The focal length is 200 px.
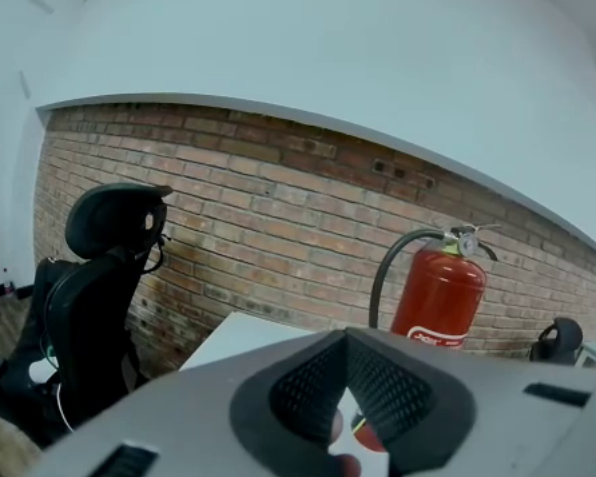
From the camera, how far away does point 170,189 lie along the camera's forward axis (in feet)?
1.767

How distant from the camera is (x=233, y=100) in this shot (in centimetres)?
54.6

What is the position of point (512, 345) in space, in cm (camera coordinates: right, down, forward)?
(103.2, 57.3, 59.3)

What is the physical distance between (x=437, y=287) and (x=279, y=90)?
1.996ft

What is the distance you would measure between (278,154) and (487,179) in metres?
0.708

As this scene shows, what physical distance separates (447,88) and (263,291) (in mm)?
904

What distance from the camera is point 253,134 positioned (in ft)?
2.200

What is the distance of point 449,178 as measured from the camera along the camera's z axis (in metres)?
0.579

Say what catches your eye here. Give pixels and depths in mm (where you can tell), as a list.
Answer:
- extinguisher [440, 301]: 236 mm
- black mesh office chair [92, 286]
- rough red brick wall [251, 221]: 704 mm

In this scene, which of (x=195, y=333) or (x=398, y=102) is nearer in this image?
(x=398, y=102)

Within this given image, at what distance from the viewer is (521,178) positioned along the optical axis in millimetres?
400

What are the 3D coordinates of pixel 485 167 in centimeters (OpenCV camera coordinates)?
(55.7, -21.7, 42.5)

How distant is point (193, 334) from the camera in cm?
79.8

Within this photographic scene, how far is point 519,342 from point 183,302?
1.595m

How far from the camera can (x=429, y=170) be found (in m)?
0.589

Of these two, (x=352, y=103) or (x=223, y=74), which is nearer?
(x=352, y=103)

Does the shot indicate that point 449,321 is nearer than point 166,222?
Yes

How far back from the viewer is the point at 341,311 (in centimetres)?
69.2
